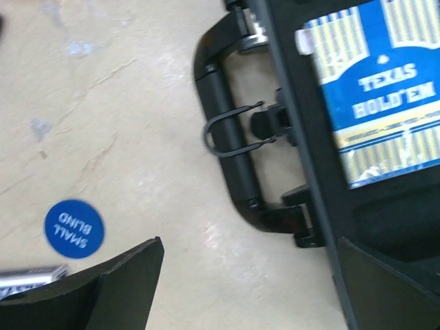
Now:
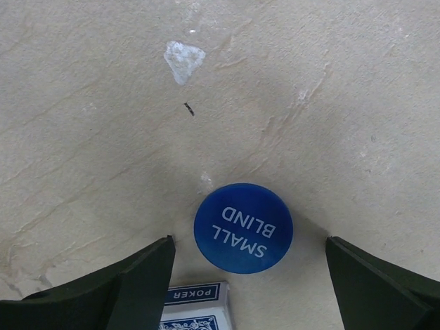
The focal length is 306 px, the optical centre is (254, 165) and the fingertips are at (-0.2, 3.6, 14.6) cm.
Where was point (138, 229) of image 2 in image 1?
[14, 226]
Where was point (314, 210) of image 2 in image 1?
[115, 217]
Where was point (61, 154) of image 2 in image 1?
out of view
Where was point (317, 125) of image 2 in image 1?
[112, 165]
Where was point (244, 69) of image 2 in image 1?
[72, 134]
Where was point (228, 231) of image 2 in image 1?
[64, 229]
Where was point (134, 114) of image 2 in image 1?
[14, 157]
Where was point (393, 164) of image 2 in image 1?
[159, 190]
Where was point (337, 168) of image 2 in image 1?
[127, 192]
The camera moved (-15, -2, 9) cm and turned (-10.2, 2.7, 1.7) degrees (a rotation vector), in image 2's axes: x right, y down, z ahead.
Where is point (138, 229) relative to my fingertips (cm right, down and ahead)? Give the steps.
Same point in image 1: (14, 226)
Lens distortion: small
Corrected for the turn = (14, 226) rotated by (10.2, -2.7, -1.7) degrees = (-3, 179)
Shift in x = -3 − 138 = -141 px
Pixels from centre = -3 − 254 = -257 px
Depth = (focal length × move right − pixels from centre × move ahead) ÷ shift = (306 × (-15) − (-257) × 9) ÷ (-141) = (-4590 − (-2313)) ÷ (-141) = -2277 ÷ (-141) = 16.1 cm
Right of the camera = (x − centre x) × depth ÷ focal length = (138 − 254) × 16.1 ÷ 306 = -6.1 cm
Down from the camera = (y − centre y) × depth ÷ focal length = (229 − 165) × 16.1 ÷ 306 = 3.4 cm
Offset = (right, down, depth) − fingertips = (-6.1, 3.4, 16.1) − (-0.2, 3.6, 14.6) = (-5.9, -0.2, 1.5) cm
Is that point where the fingertips would close? no
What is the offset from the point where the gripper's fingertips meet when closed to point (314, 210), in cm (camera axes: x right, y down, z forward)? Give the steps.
Same point in image 1: (115, 217)
Lens distortion: small
Corrected for the turn = (115, 217) rotated by (10.2, -2.7, -1.7) degrees = (100, 167)
Shift in x = 100 − 314 = -214 px
Pixels from centre = 100 − 254 = -154 px
Depth = (focal length × move right − pixels from centre × move ahead) ÷ shift = (306 × (-15) − (-154) × 9) ÷ (-214) = (-4590 − (-1386)) ÷ (-214) = -3204 ÷ (-214) = 15.0 cm
Right of the camera = (x − centre x) × depth ÷ focal length = (314 − 254) × 15.0 ÷ 306 = 2.9 cm
Down from the camera = (y − centre y) × depth ÷ focal length = (210 − 165) × 15.0 ÷ 306 = 2.2 cm
Offset = (right, down, depth) − fingertips = (2.9, 2.2, 15.0) − (-0.2, 3.6, 14.6) = (3.1, -1.4, 0.4) cm
Is that point where the fingertips would close? maybe
